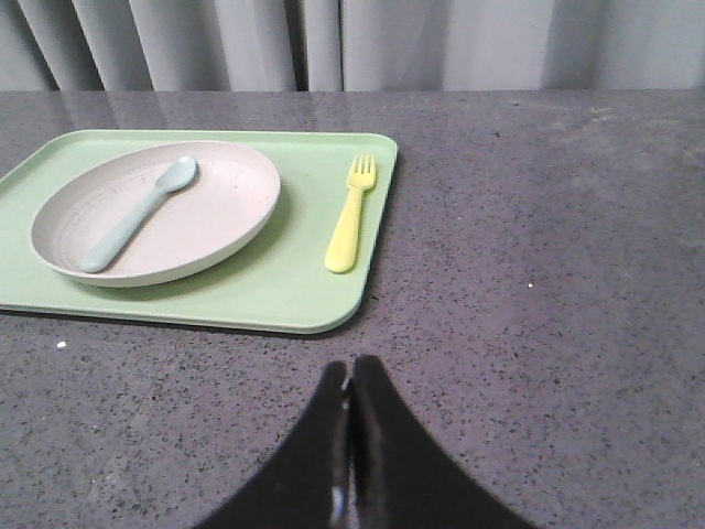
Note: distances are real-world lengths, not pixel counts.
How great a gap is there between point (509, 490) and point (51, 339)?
0.30 m

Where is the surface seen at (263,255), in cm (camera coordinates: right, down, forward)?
(-6.6, 0.3, 42.0)

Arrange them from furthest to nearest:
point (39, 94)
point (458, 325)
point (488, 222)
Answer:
1. point (39, 94)
2. point (488, 222)
3. point (458, 325)

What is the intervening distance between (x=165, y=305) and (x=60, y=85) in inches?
20.90

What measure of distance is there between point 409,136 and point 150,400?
0.36 metres

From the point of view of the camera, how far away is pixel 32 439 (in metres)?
0.31

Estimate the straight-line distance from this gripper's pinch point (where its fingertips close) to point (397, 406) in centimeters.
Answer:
2.6

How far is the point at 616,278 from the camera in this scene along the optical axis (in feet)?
1.22

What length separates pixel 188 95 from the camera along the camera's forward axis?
688 mm

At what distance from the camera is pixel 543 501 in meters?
0.26

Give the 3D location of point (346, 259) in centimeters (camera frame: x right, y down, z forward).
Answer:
(-0.2, 0.6, 39.6)

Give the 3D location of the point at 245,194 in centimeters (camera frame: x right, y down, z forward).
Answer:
(-9.3, -5.1, 48.3)

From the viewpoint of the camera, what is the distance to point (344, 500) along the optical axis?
0.07m

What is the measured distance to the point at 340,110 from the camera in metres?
0.62

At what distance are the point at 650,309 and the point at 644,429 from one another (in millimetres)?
92

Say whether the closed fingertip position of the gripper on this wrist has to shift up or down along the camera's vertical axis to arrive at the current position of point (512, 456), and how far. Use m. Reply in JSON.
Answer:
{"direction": "down", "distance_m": 0.072}

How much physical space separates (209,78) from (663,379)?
0.63 m

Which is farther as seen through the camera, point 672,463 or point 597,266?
point 597,266

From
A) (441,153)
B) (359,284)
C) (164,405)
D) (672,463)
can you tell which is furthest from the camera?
(441,153)

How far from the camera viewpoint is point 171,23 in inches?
26.49

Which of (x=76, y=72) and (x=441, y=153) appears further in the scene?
(x=76, y=72)

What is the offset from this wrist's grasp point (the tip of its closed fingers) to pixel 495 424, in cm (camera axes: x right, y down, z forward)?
(7.5, 6.0, 17.5)

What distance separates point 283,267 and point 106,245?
0.462 ft

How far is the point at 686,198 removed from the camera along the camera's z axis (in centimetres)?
43.4

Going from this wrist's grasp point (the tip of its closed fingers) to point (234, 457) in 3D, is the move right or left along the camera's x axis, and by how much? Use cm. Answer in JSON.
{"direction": "left", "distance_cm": 6.4}

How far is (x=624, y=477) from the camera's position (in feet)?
0.86

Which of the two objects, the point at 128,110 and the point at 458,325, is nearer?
the point at 458,325
